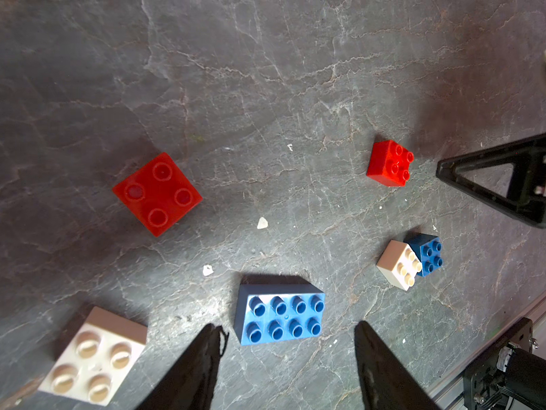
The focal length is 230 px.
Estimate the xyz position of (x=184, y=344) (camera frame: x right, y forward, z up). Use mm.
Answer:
(-58, 157, -86)

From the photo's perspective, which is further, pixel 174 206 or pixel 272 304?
pixel 272 304

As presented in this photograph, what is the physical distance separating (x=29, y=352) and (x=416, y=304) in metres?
0.322

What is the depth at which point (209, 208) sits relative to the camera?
158 mm

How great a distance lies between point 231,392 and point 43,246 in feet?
0.483

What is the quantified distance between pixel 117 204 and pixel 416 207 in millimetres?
271

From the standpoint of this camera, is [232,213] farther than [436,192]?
No

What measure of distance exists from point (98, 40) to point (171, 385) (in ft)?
0.521

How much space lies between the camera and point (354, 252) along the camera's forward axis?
0.213 metres

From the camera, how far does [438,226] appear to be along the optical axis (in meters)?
0.266

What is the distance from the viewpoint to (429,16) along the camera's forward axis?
0.237 metres

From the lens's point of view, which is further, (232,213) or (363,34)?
(363,34)

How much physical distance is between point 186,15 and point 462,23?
319mm

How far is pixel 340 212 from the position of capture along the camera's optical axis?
203mm

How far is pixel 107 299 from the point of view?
138 millimetres

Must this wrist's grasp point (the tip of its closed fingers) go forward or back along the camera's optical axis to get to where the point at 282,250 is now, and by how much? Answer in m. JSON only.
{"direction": "forward", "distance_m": 0.087}

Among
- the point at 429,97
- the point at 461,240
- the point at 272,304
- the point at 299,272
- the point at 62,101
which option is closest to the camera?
the point at 62,101

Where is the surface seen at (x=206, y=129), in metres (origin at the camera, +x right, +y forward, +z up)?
(-0.043, 0.154, 0.046)

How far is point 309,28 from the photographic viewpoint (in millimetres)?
180

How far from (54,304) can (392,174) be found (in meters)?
0.245

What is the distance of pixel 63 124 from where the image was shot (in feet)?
0.414

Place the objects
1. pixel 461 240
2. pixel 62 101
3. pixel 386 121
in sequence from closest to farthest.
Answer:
1. pixel 62 101
2. pixel 386 121
3. pixel 461 240

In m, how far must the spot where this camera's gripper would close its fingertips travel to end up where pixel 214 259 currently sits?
0.082

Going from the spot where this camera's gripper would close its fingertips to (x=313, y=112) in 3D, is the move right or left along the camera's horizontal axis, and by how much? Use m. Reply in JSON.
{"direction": "right", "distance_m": 0.028}

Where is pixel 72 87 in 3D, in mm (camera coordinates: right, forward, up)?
(-104, 127, 57)

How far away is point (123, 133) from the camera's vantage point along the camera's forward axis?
0.137 m

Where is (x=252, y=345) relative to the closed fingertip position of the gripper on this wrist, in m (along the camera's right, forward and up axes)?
(-0.021, 0.081, -0.050)
